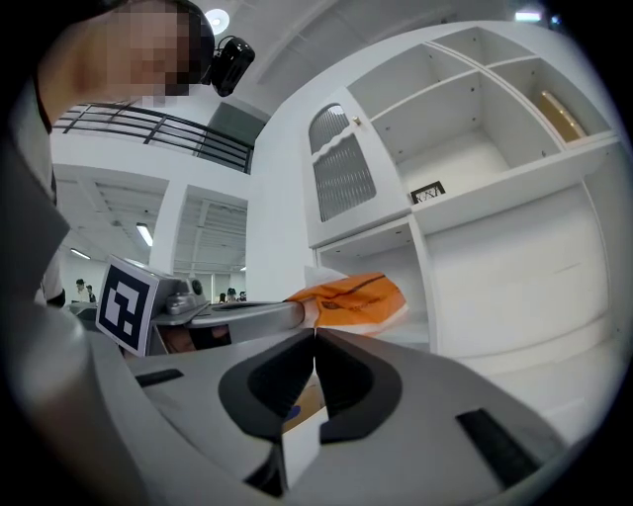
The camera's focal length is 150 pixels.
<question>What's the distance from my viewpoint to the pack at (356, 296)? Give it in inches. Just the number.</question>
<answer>7.1</answer>
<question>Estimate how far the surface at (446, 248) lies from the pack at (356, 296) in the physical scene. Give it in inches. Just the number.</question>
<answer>14.4</answer>
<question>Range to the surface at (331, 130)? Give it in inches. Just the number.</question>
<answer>15.8</answer>
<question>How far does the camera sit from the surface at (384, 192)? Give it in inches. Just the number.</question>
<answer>10.8</answer>
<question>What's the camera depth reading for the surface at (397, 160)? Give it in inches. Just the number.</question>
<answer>17.5</answer>
